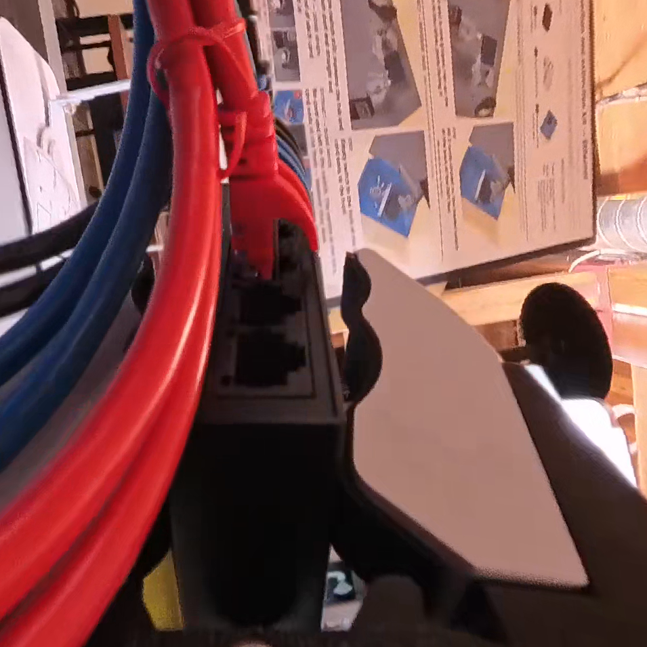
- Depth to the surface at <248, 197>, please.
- The surface at <248, 197> sits about 91 millimetres away.
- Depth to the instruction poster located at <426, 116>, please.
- The instruction poster located at <426, 116> sits about 521 millimetres away.
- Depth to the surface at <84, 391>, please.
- The surface at <84, 391> sits about 73 millimetres away.
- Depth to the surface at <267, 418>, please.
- The surface at <267, 418> sits about 73 millimetres away.
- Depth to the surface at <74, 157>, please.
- The surface at <74, 157> sits about 545 millimetres away.
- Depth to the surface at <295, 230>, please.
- The surface at <295, 230> sits about 99 millimetres away.
